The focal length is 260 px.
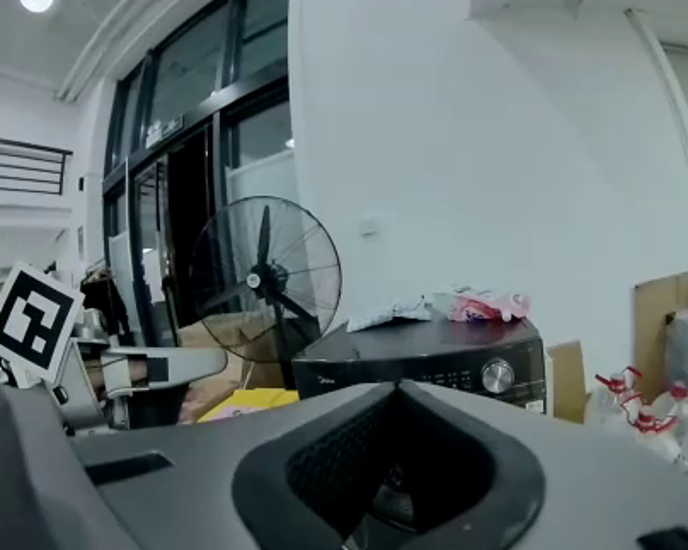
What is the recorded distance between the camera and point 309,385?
0.627 m

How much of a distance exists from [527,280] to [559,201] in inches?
16.41

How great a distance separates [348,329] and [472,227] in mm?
765

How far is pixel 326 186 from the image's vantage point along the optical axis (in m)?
1.367

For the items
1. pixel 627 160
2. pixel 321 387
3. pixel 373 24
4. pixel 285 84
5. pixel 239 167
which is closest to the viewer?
pixel 321 387

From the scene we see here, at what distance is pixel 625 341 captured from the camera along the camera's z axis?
2.685 ft

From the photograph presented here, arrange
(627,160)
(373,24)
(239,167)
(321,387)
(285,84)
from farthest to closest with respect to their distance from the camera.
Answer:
(239,167), (285,84), (373,24), (627,160), (321,387)

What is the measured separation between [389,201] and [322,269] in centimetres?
47.4

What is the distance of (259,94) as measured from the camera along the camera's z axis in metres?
1.822

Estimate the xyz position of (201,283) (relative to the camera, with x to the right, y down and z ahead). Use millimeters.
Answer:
(-749, 50, 1321)

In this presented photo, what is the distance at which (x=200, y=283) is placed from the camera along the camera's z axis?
1.316m

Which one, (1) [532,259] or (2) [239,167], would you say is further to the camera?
(2) [239,167]

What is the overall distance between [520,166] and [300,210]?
1064 mm

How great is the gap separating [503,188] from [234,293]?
136.0cm

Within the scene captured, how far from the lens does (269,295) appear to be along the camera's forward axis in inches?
48.37

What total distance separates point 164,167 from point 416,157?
2482mm

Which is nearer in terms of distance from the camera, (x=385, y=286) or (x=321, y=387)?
(x=321, y=387)

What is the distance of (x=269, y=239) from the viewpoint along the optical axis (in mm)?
1195

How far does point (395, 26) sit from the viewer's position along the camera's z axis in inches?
43.41

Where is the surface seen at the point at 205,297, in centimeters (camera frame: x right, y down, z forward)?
(-70.1, 11.5, 126.8)

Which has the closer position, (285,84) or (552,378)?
(552,378)

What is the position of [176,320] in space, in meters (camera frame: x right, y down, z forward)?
(-1.625, 0.449, 2.356)

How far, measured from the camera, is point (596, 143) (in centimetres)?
78.9
